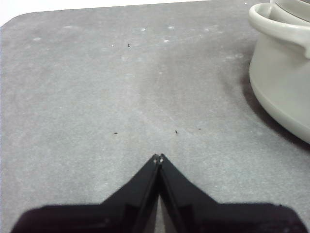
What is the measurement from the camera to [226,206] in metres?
0.056

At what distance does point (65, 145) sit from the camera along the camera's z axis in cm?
25.3

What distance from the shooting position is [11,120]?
290 mm

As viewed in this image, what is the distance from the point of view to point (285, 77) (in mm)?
207

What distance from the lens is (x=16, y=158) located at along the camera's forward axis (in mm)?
242

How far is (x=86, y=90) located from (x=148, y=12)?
362 millimetres

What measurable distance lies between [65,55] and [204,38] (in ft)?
0.907

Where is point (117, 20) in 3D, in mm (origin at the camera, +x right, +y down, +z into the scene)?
(-103, -245, 560)

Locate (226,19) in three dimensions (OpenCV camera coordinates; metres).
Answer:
(0.161, -0.230, 0.524)

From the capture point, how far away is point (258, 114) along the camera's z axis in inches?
10.91

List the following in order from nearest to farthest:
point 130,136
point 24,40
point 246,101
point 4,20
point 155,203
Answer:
point 155,203 → point 130,136 → point 246,101 → point 24,40 → point 4,20

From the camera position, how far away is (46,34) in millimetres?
509

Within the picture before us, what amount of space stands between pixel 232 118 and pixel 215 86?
70 mm

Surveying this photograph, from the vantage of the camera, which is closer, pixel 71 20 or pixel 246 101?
pixel 246 101

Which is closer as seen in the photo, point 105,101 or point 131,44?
point 105,101

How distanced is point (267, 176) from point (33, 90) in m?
0.339

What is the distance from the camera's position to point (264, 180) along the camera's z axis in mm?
209
